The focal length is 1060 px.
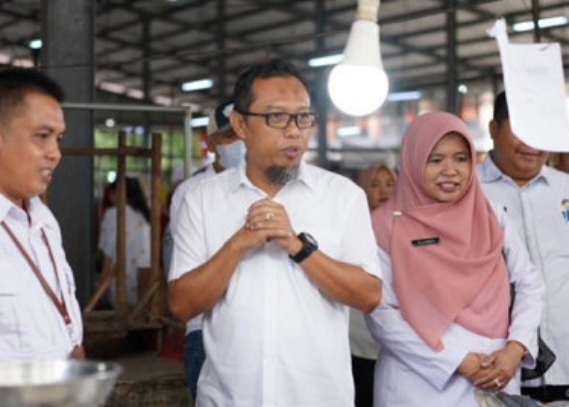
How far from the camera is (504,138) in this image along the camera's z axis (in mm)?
4065

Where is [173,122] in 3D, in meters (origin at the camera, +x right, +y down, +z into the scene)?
(-2.88, -2.12, 27.88)

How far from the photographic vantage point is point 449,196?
346 cm

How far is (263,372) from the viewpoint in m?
3.05

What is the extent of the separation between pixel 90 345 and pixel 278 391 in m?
3.39

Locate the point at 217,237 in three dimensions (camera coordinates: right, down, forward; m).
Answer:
(-0.20, 0.10, 3.17)

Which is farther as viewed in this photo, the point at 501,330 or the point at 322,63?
the point at 322,63

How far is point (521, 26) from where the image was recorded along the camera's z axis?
55.1 ft

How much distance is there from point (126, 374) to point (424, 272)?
2.78 metres

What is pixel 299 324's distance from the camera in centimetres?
308

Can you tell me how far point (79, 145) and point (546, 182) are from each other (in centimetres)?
495

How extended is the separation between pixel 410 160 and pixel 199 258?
823 millimetres

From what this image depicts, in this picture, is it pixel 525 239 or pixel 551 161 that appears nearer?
pixel 525 239

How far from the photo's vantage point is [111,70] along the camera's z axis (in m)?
30.9

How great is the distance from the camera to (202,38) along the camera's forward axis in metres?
26.1

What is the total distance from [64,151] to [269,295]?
353 centimetres

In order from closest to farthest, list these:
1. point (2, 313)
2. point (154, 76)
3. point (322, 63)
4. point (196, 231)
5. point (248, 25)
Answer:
point (2, 313)
point (196, 231)
point (322, 63)
point (248, 25)
point (154, 76)

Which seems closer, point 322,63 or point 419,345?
point 419,345

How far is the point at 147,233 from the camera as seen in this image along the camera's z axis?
897cm

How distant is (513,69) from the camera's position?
2.78 m

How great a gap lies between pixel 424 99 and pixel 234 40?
5462mm

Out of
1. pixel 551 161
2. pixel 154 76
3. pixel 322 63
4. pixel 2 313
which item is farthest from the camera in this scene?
pixel 154 76

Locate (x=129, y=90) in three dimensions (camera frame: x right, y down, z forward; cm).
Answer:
(-476, -349, 3299)
